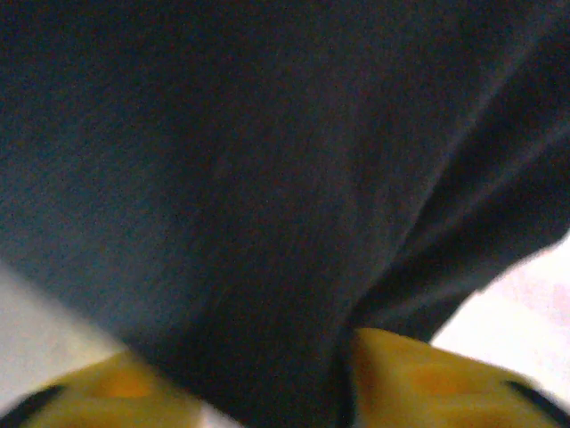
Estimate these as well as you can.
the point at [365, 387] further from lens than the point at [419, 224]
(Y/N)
N.
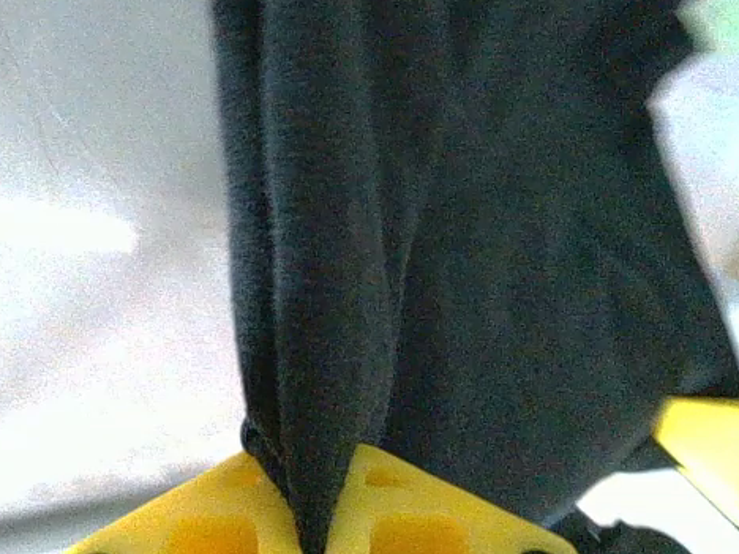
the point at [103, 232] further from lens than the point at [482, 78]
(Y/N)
N.
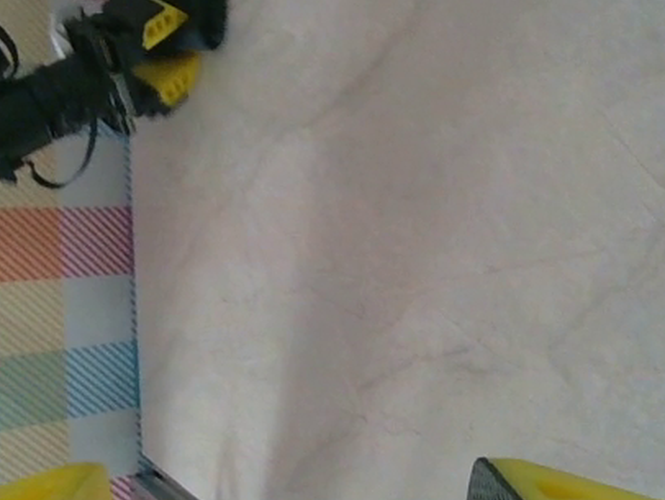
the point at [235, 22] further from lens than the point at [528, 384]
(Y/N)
Y.
